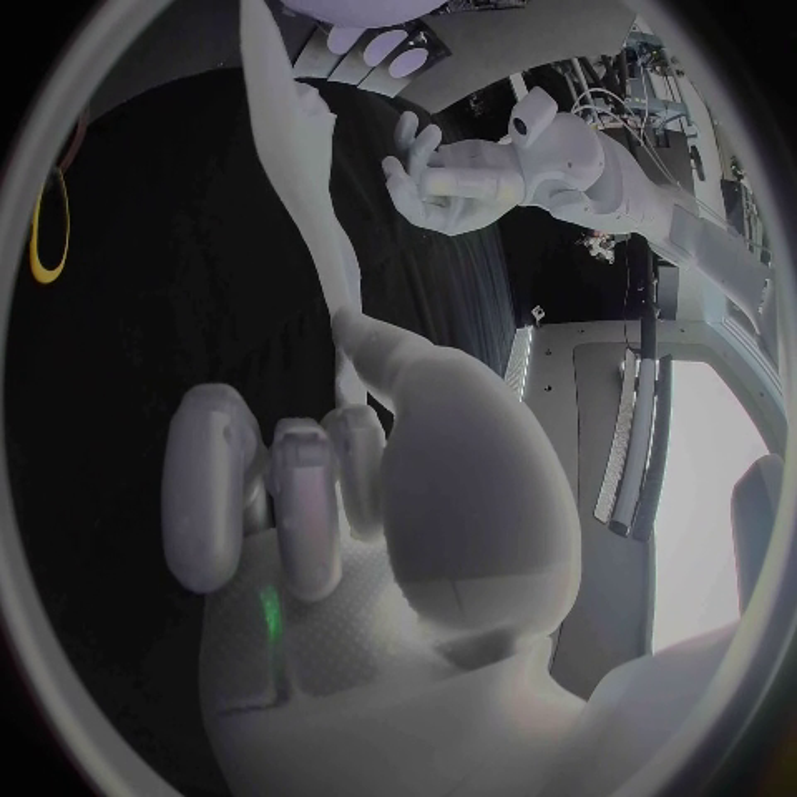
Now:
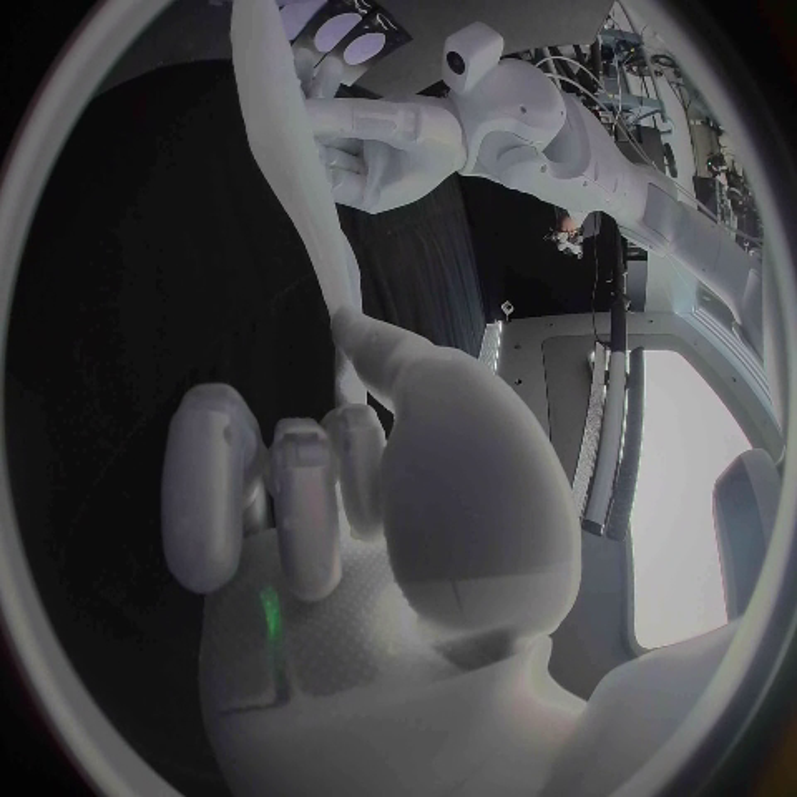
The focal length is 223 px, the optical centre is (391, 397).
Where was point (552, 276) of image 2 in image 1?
[582, 281]
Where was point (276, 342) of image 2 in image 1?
[321, 341]
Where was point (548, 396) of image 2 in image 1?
[578, 403]
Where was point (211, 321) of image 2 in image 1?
[261, 318]
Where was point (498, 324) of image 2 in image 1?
[528, 329]
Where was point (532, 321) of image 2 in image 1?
[563, 327]
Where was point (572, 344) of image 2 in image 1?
[602, 351]
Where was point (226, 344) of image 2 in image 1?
[274, 340]
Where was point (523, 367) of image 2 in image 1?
[554, 374]
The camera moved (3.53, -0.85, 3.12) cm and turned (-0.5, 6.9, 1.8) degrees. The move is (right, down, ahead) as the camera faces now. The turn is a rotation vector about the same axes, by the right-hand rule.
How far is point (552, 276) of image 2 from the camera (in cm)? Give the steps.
Match in image 1: (582, 281)
Lens distortion: too large to triangulate
Depth by eye ≈ 214.3 cm
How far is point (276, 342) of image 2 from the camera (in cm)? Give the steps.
Match in image 1: (321, 341)
Lens distortion: too large to triangulate
Depth by eye ≈ 54.9 cm
